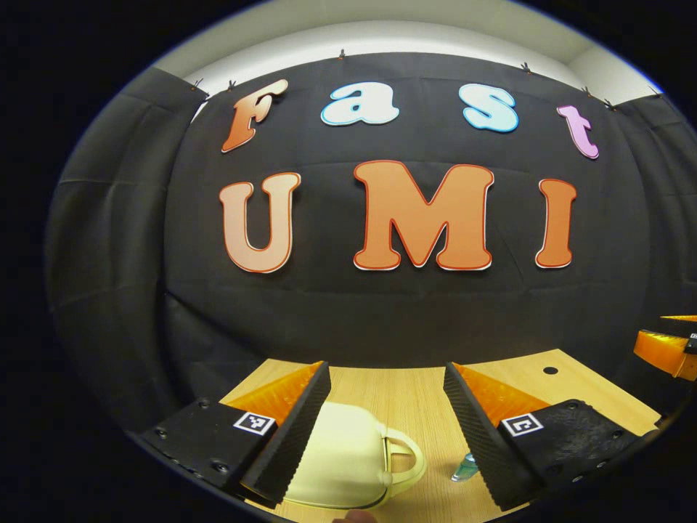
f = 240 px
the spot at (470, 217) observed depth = 53.7 cm.
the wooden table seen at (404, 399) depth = 51.4 cm.
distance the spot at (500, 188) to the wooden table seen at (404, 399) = 71.5 cm.
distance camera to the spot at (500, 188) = 50.7 cm.
